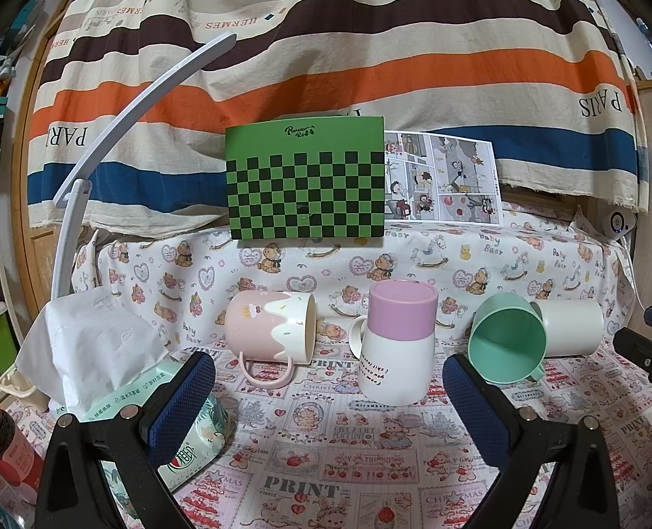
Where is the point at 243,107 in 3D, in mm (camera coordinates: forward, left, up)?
(315, 112, 218)

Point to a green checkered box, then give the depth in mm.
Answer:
[306, 183], 272 mm

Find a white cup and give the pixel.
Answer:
(569, 328)

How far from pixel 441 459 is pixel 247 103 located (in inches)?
17.68

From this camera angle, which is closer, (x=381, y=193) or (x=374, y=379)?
(x=374, y=379)

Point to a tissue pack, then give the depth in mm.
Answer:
(132, 394), 143 mm

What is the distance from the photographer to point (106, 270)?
33.8 cm

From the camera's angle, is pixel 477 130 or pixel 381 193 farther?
pixel 477 130

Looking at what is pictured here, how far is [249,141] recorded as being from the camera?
10.24 inches

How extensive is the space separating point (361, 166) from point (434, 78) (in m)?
0.263

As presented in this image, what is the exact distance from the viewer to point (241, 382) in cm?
26.0

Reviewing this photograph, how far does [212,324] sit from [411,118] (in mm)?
435

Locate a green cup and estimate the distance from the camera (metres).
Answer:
[506, 344], 0.265 metres

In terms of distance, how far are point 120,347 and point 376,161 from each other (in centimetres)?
28.5

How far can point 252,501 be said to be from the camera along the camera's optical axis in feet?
0.409

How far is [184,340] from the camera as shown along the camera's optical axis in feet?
1.146

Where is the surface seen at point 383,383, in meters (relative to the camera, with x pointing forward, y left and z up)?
(0.222, -0.051, -0.106)

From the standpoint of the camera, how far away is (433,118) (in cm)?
38.0

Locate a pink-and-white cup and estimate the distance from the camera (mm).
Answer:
(395, 341), 213 mm

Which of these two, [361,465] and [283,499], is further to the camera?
[361,465]

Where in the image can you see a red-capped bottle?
(3, 448)

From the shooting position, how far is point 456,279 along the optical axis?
12.11 inches

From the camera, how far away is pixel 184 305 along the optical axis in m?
0.347
